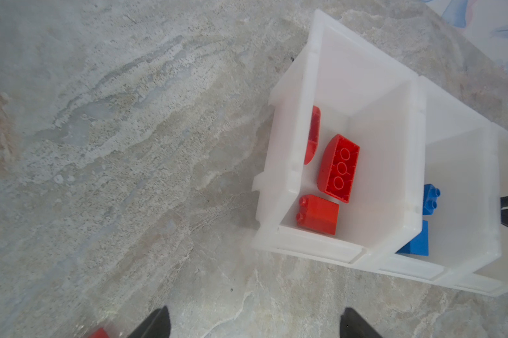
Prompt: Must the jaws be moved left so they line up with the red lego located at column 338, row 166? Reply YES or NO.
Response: NO.

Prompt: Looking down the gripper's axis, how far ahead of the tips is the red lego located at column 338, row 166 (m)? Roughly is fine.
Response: 0.16 m or so.

